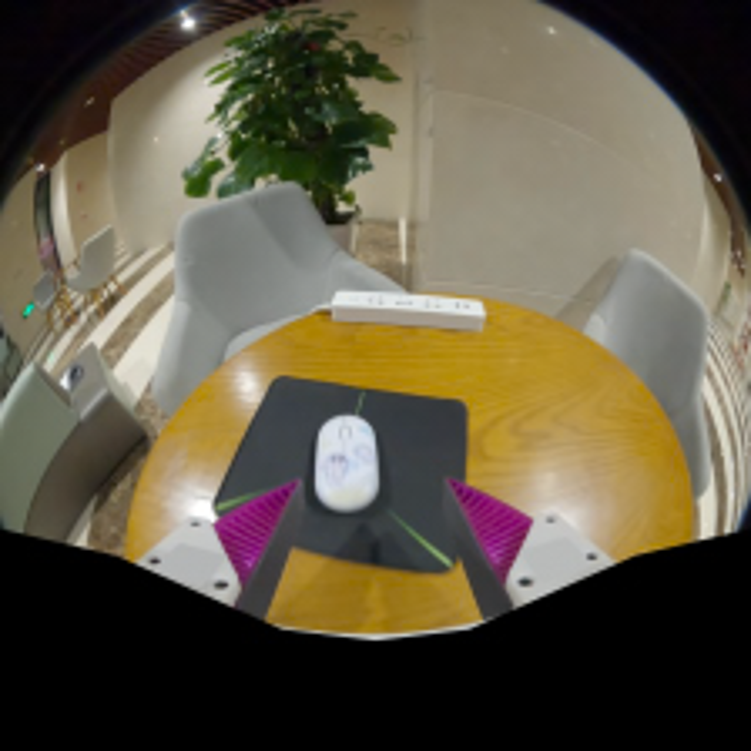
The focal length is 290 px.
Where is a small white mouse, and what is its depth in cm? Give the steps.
Pixel: (347, 450)
Endpoints: (316, 464), (377, 464)
Span in the image = 377 - 316 = 61 px
Real span ≈ 5.6 cm
Depth = focal length · real span / span in the image = 290 · 5.6 / 61 = 26.6 cm
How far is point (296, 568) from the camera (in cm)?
21.5
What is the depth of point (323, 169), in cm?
100.7
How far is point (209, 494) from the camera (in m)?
0.257
